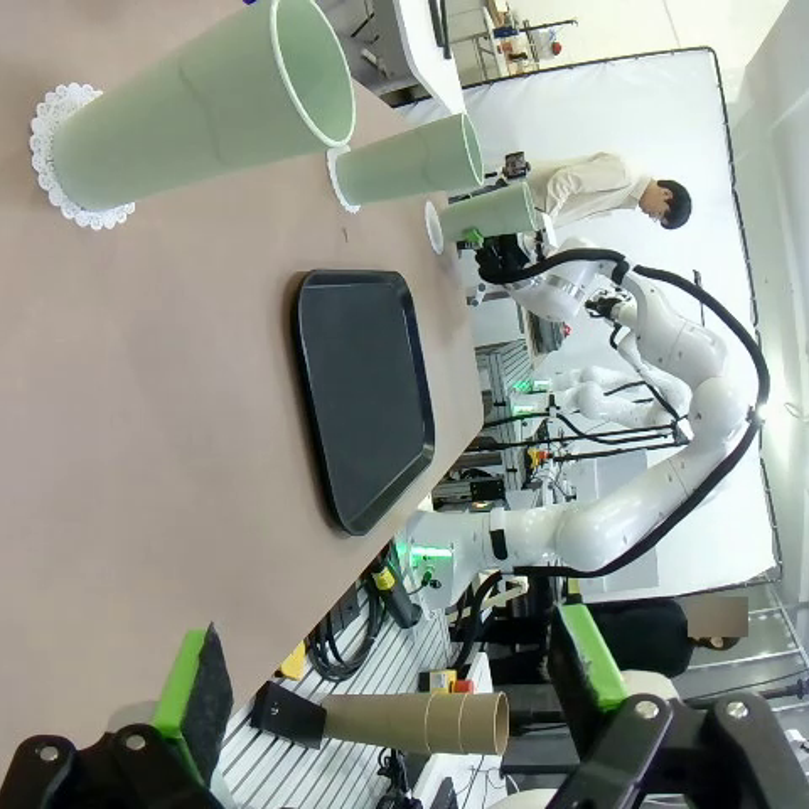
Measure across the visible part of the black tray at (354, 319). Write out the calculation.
Real span ≈ 28.1 cm
Edges: (345, 272), (387, 509)
Apparent span = √((387 - 345)² + (509 - 272)²) = 241 px
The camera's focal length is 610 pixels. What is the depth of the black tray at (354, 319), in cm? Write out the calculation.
Distance = focal length × real span / apparent span = 610 × 28.1 / 241 = 71.1 cm
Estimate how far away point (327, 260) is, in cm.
66.7
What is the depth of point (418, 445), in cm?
88.9
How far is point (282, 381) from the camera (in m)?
0.530
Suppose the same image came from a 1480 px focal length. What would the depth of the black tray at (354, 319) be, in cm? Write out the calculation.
Distance = focal length × real span / apparent span = 1480 × 28.1 / 241 = 172.6 cm
